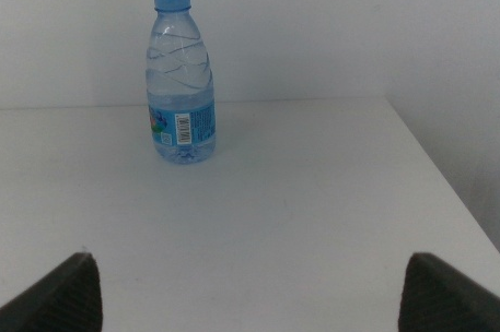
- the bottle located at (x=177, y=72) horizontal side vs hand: Left
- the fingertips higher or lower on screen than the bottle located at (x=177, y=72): Lower
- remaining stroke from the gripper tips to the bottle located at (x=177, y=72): 36.0 centimetres
